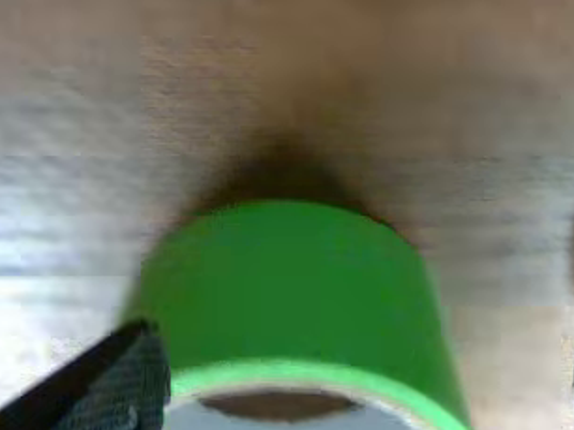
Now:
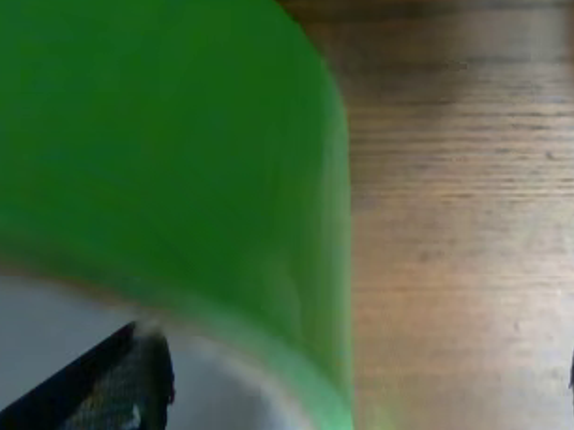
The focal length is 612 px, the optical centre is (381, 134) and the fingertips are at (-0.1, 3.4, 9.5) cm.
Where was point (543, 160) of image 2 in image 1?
[559, 334]
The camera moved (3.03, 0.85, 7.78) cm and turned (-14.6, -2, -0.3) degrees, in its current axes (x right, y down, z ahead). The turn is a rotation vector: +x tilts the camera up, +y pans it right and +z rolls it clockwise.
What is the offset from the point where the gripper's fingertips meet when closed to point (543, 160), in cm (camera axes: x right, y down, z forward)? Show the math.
In image 1: (559, 334)
Lens distortion: small
With the camera's turn undone = (559, 334) rotated by (14.6, 2, 0.3) degrees = (573, 174)
Parallax in x = 573 - 543 = 30 px
Pixels from centre = 573 - 381 = 192 px
Depth = (focal length * move right - pixels from centre * move ahead) / parallax = (612 * 3.03 - 192 * 7.78) / 30 = (1854.36 - 1493.76) / 30 = 360.6 / 30 = 12.0 cm
Right of the camera = (x - centre x) * depth / focal length = (543 - 381) * 12.0 / 612 = 3.2 cm
Down from the camera = (y - centre y) * depth / focal length = (160 - 134) * 12.0 / 612 = 0.5 cm
From the fingertips = (right, down, depth) - fingertips = (3.2, 0.5, 12.0) - (-0.1, 3.4, 9.5) = (3.3, -2.9, 2.5) cm
Is that point where the fingertips would close? no
